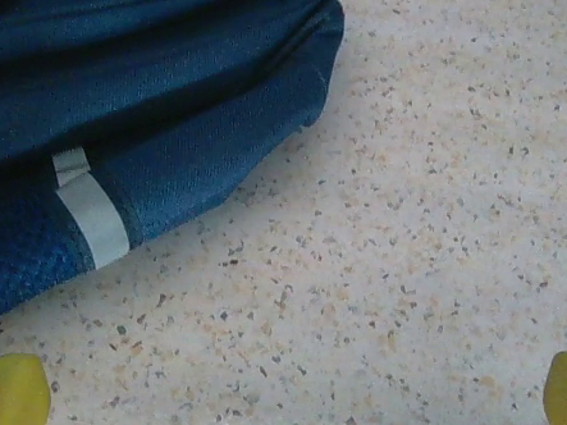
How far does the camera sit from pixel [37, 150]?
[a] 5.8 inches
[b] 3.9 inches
[a] 5.8 inches

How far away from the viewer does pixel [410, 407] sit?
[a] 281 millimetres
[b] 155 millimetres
[b] 155 millimetres

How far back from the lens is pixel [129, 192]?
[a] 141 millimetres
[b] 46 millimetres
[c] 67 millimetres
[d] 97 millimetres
[a] 141 millimetres

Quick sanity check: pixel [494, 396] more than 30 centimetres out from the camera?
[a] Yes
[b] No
[b] No

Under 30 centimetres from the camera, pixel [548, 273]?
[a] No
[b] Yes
[b] Yes

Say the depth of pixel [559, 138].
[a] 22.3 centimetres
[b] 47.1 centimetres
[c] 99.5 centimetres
[a] 22.3 centimetres

